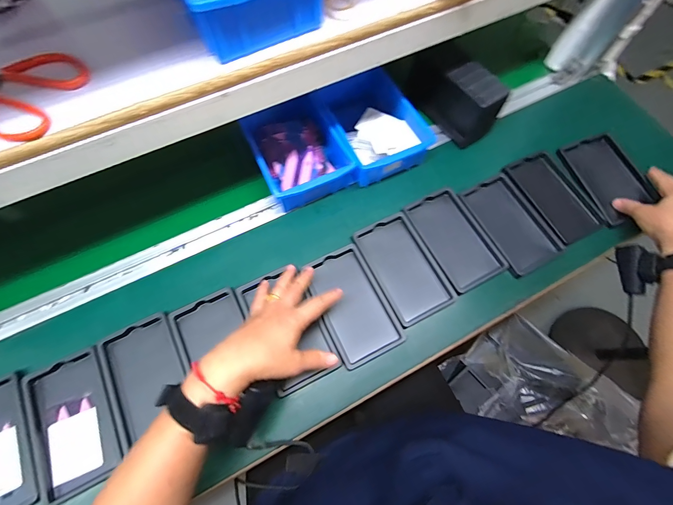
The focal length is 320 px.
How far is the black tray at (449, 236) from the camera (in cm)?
50.4
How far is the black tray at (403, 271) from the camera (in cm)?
49.0
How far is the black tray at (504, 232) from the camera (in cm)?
51.5
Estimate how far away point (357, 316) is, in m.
0.455
